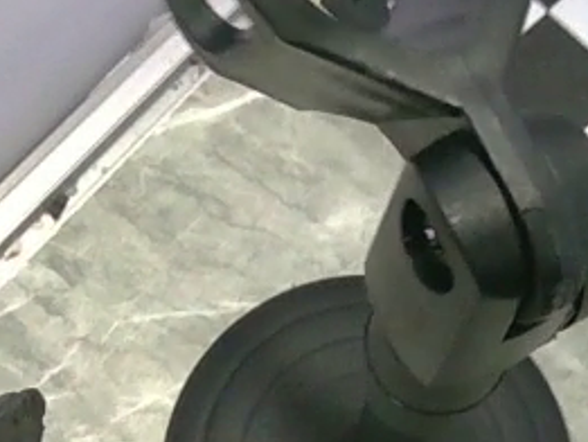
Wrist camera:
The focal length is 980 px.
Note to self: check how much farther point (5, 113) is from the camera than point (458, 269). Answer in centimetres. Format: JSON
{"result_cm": 20}
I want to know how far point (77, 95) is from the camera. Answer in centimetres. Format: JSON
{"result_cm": 33}
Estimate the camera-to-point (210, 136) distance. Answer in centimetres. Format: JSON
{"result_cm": 31}
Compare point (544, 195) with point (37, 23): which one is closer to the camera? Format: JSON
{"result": "point (544, 195)"}
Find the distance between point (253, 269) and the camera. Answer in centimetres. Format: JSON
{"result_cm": 30}
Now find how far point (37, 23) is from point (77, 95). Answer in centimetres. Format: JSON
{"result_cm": 3}
